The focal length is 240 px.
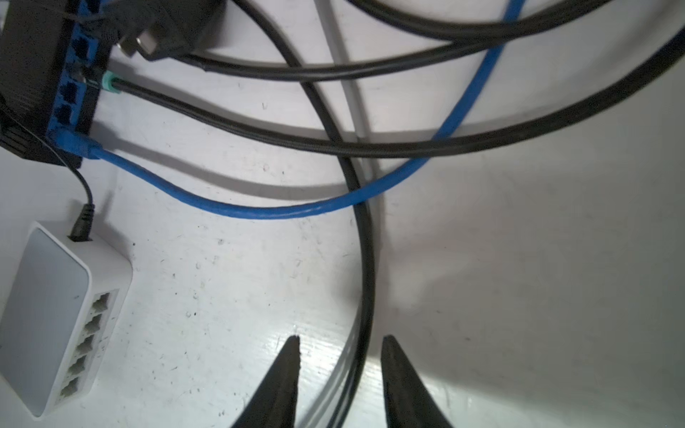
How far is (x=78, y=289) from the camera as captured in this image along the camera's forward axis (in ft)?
0.47

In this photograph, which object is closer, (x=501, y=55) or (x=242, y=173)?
(x=501, y=55)

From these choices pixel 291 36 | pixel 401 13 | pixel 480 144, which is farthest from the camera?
pixel 291 36

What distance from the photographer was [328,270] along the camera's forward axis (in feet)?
0.41

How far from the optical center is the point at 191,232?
15.0 centimetres

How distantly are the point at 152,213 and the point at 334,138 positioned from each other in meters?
0.13

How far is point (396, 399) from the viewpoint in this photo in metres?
0.07

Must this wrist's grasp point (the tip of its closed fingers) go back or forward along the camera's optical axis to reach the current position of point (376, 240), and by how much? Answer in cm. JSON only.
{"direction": "forward", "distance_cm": 2.6}

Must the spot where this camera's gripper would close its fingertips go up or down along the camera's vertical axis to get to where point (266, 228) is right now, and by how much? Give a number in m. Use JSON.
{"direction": "up", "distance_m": 0.041}

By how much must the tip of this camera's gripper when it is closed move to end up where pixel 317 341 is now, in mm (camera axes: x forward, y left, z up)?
(32, 11, -14)

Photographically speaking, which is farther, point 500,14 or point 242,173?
point 242,173

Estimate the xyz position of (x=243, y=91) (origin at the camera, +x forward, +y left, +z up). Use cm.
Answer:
(14.3, 5.8, 6.7)

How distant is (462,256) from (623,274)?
0.06 meters

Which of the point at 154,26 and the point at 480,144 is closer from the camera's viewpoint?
the point at 480,144

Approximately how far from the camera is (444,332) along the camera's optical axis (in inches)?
4.36

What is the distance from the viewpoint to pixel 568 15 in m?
0.09

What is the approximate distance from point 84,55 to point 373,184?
0.22 metres

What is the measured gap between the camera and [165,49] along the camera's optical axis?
127mm

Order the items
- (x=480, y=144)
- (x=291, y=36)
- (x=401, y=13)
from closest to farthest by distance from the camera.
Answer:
(x=480, y=144), (x=401, y=13), (x=291, y=36)

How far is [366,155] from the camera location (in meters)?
0.11

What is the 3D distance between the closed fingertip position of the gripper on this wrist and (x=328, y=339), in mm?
34

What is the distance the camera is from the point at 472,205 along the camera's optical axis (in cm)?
10.9

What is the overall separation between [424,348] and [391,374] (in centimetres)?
4.5

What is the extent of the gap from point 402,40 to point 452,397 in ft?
0.52

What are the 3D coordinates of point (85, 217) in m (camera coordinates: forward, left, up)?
(0.156, 0.167, -0.004)

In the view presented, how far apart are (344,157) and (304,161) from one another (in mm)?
25

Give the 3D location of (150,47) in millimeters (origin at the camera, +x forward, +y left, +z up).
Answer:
(115, 91, 73)
